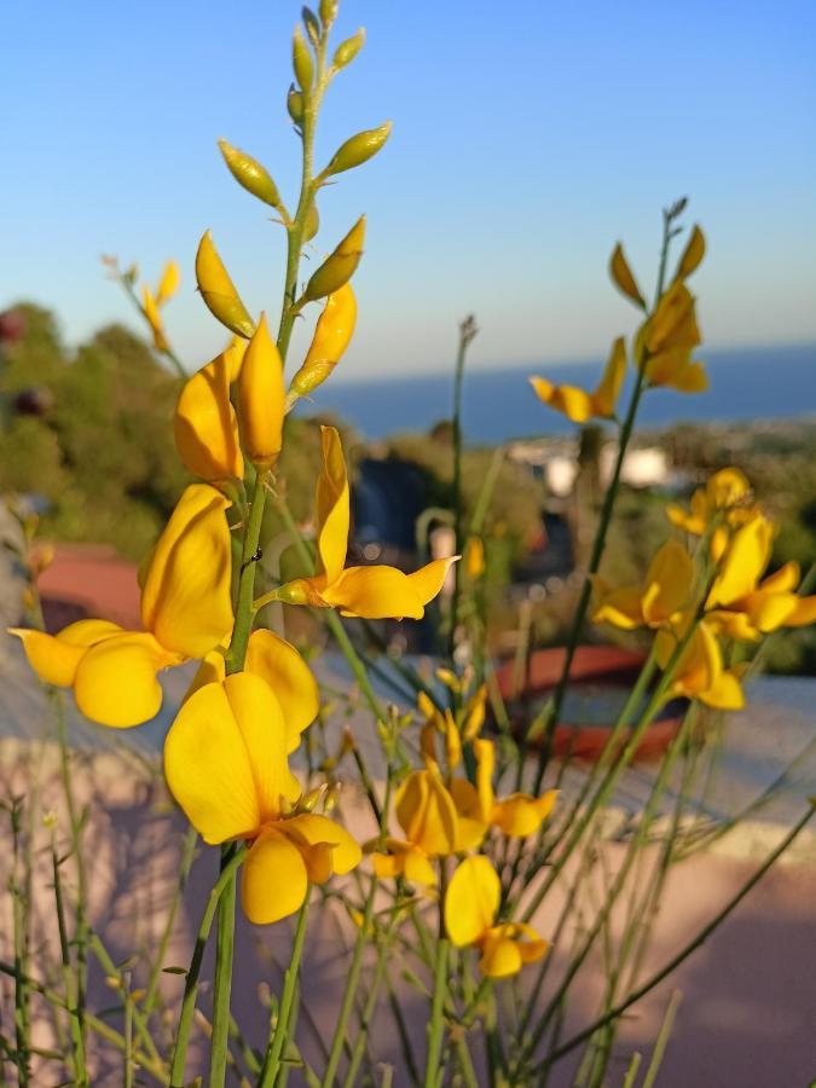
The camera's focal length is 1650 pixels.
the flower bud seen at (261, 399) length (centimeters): 2
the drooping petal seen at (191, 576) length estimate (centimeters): 2
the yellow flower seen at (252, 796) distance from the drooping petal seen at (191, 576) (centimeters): 3
